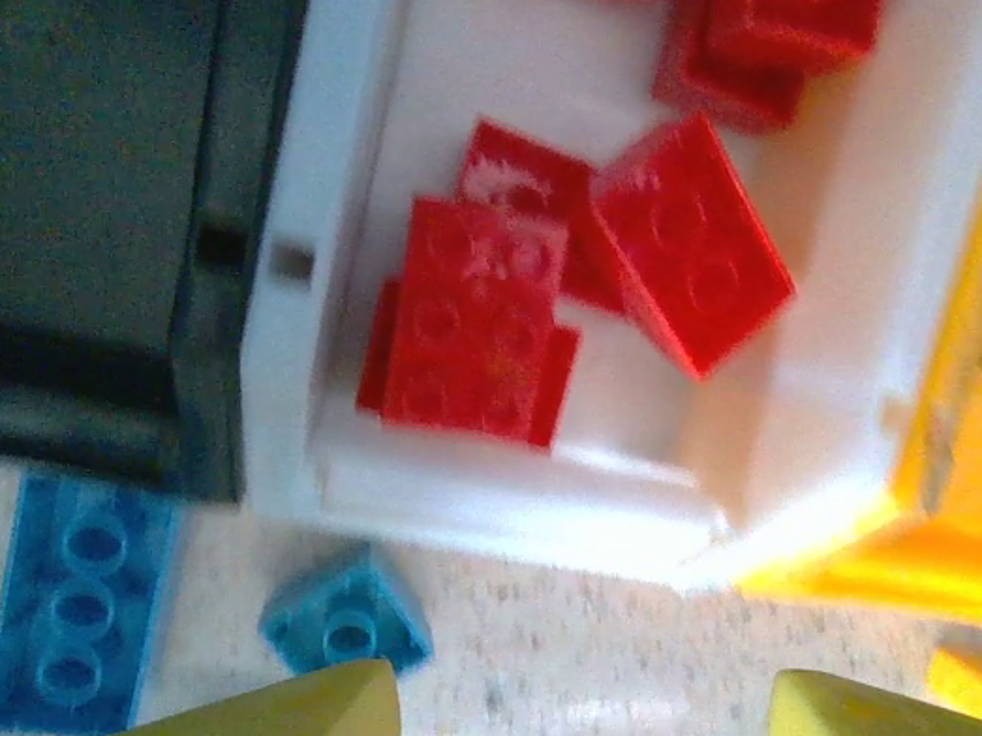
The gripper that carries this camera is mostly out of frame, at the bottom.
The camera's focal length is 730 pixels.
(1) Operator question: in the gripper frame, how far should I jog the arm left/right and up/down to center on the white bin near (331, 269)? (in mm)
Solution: 39 mm to the left, then 45 mm up
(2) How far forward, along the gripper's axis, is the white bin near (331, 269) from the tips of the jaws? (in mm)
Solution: 44 mm
